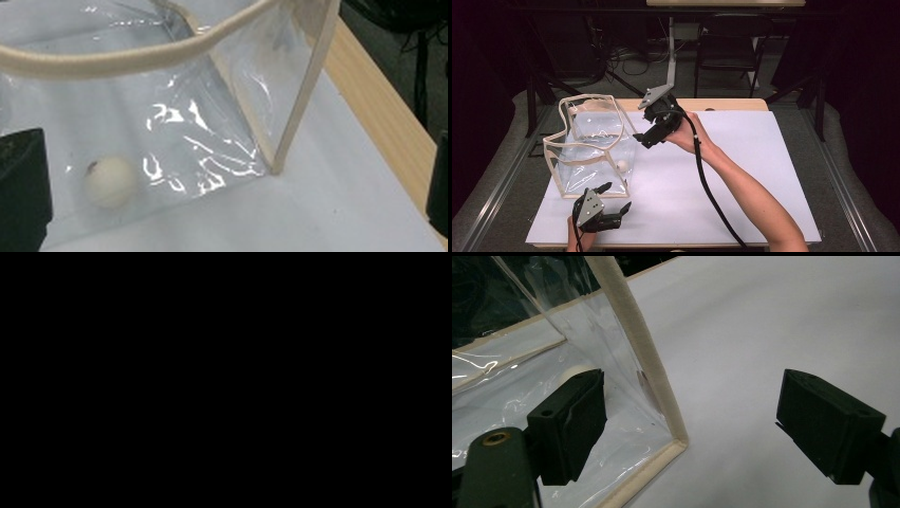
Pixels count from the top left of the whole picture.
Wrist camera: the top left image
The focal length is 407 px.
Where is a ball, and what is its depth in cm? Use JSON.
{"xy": [113, 180], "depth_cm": 30.5}
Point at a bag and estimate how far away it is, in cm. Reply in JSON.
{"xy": [128, 59], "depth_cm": 13.9}
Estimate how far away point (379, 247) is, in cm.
35.6
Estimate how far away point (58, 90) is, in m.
0.38
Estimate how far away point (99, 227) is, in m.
0.32
